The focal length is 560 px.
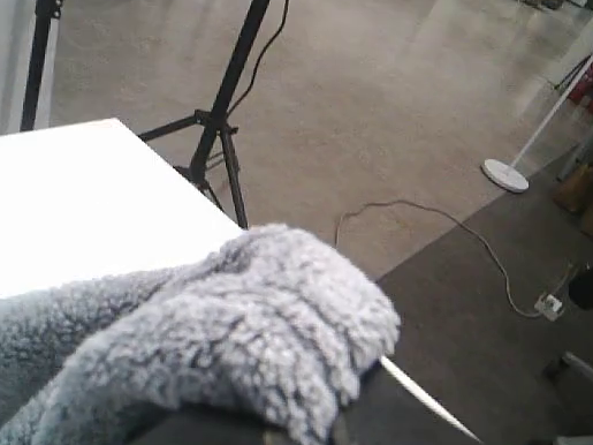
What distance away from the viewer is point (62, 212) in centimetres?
45.5

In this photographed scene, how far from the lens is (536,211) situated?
2.647 metres

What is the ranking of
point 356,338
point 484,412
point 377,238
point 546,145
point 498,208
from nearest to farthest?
point 356,338 < point 484,412 < point 377,238 < point 498,208 < point 546,145

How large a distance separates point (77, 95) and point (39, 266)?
65.72 inches

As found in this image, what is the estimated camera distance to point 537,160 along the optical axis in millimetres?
3146

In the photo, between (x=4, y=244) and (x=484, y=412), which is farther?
(x=484, y=412)

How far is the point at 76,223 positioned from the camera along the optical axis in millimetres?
452

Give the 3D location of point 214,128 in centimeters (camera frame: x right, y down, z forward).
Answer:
(-19.3, -22.2, 133.4)

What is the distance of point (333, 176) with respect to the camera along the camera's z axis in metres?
2.173

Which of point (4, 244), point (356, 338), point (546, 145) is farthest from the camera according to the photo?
point (546, 145)

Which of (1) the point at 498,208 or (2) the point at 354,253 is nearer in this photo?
(2) the point at 354,253

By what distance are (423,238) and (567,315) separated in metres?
0.580

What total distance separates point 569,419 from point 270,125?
145.5 centimetres

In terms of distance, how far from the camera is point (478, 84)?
375.4cm

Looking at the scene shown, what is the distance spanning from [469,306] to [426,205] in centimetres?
52.8

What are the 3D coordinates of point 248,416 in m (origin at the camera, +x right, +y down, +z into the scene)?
(-0.006, 0.024, 0.072)

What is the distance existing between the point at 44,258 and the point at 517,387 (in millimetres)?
1577

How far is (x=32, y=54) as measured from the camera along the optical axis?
0.902 metres

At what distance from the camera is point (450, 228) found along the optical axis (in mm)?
2226

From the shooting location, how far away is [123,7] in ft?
8.428

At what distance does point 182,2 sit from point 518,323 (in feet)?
7.213

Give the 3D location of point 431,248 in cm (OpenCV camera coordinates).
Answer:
(48.9, 9.4, 206.2)

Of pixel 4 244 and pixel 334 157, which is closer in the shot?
pixel 4 244
